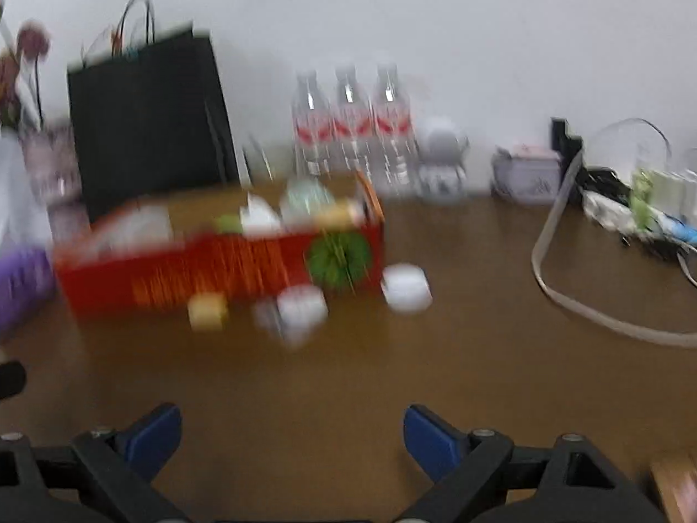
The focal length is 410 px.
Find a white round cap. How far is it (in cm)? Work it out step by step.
Position in the image: (403, 284)
Endpoints: (383, 293), (427, 282)
Apparent size = sqrt((427 - 383)**2 + (293 - 282)**2) = 45 px
Real size ~ 4.0 cm
Depth = focal length * real size / apparent size = 410 * 4.0 / 45 = 36.4 cm
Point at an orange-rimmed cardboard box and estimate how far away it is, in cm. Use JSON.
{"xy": [100, 282], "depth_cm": 37.7}
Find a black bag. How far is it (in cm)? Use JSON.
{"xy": [149, 115], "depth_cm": 55.6}
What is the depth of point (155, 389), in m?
0.287
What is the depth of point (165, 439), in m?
0.116
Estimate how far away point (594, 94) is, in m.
0.513
